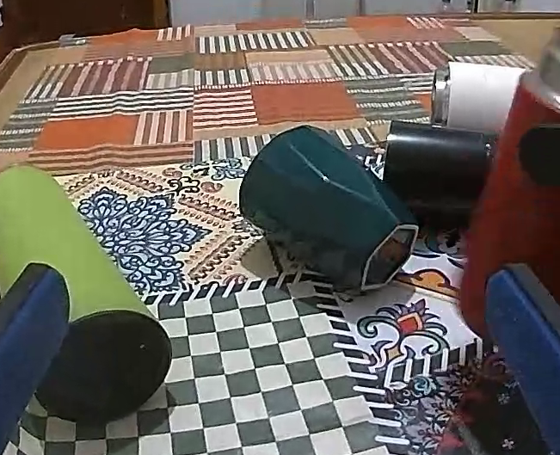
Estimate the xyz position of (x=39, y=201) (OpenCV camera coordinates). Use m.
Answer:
(-0.134, -0.010, 0.275)

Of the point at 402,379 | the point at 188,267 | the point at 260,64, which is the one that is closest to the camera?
the point at 402,379

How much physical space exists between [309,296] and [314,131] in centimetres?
9.7

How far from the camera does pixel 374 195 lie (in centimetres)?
27.7

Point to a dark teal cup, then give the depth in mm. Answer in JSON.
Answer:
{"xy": [322, 212], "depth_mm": 276}

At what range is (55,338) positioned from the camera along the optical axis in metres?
0.109

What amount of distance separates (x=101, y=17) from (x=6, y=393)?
2.835 m

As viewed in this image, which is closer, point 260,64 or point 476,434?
point 476,434

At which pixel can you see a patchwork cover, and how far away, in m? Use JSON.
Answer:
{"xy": [244, 92], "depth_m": 0.987}

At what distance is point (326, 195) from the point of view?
277 mm

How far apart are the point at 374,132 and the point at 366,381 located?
65.2 cm

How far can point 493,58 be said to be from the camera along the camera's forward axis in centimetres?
113.9

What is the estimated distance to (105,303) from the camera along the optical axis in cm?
20.7

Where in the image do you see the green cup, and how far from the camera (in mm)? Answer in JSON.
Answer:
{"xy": [52, 229], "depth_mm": 253}

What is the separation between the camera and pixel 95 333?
0.203 metres

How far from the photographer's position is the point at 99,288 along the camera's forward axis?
0.710ft

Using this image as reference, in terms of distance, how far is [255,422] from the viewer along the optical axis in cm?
23.1

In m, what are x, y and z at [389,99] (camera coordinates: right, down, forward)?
(0.205, -0.235, 0.951)

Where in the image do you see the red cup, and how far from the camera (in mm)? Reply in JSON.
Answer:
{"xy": [545, 195], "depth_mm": 163}

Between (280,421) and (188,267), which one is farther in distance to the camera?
(188,267)

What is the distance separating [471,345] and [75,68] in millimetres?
1115
